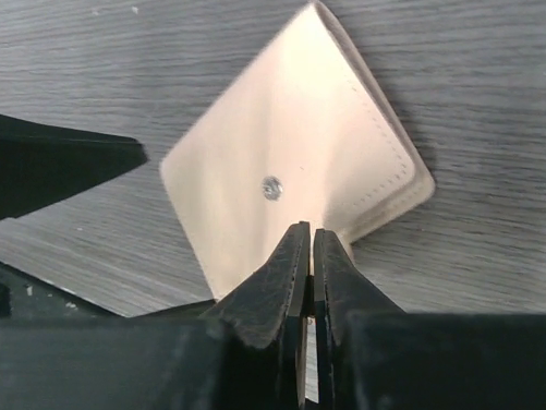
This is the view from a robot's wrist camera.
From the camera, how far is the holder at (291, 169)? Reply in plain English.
Roughly 173 millimetres from the viewpoint.
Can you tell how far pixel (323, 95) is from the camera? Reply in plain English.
It's roughly 161 millimetres from the lens.
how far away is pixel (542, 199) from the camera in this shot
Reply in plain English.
The camera is 136 millimetres from pixel (542, 199).
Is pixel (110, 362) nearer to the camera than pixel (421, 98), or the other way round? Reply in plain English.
That's pixel (110, 362).
